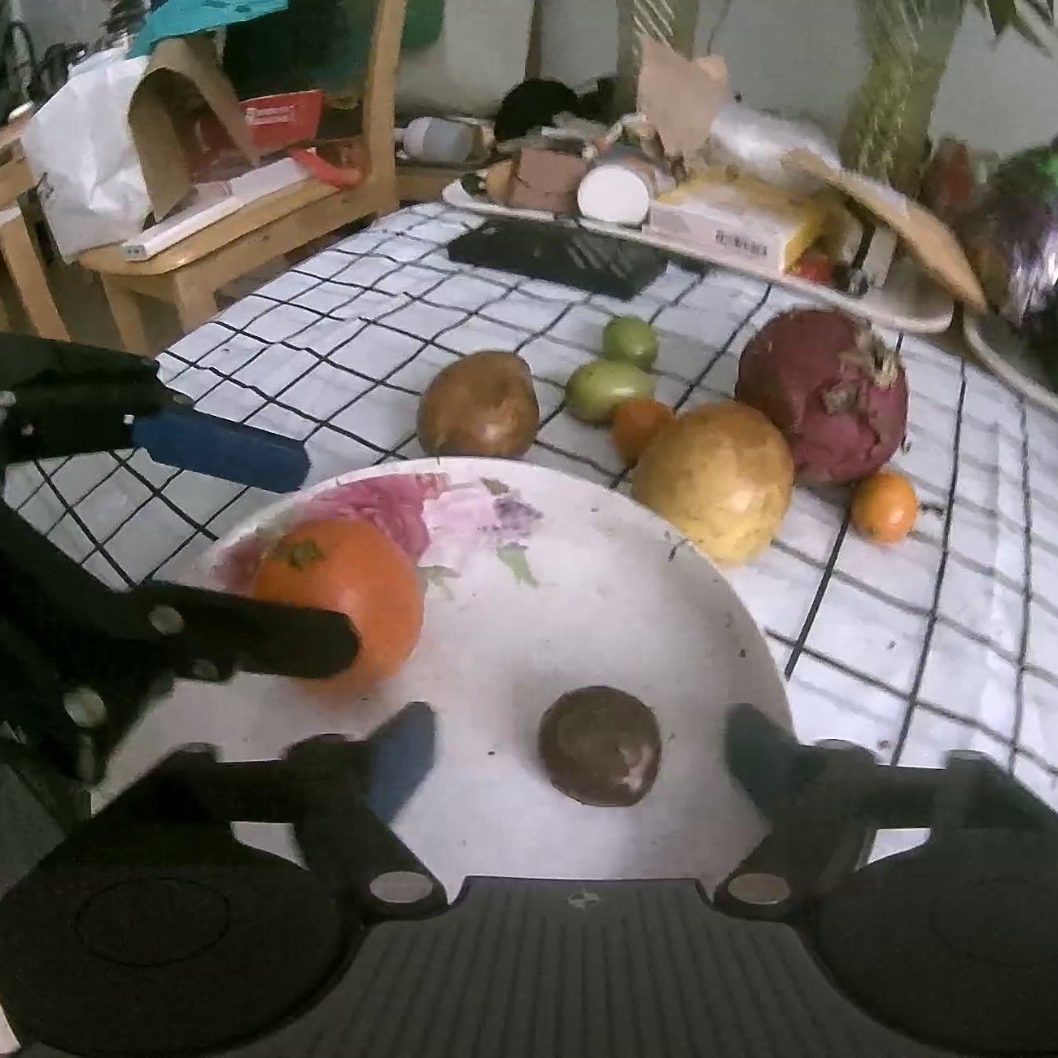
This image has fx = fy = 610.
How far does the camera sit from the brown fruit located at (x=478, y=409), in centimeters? 22.4 cm
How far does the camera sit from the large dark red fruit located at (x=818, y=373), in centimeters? 20.5 cm
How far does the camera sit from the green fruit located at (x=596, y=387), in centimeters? 25.6 cm
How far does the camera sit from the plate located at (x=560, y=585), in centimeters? 20.3 cm
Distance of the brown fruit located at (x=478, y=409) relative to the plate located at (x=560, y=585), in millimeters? 76 mm
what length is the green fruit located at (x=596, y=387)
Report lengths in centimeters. 3.6 cm
